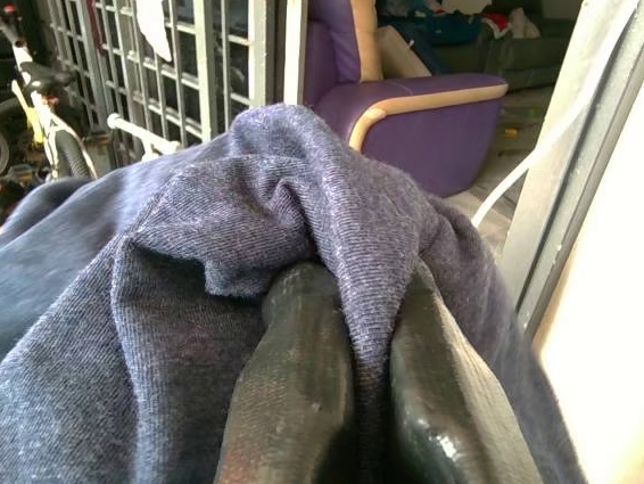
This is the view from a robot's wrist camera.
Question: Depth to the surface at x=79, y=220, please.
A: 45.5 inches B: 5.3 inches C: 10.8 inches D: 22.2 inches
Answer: B

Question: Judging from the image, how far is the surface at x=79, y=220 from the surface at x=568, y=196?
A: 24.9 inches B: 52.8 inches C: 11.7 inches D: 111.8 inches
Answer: A

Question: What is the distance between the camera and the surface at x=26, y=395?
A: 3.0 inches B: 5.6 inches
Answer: A

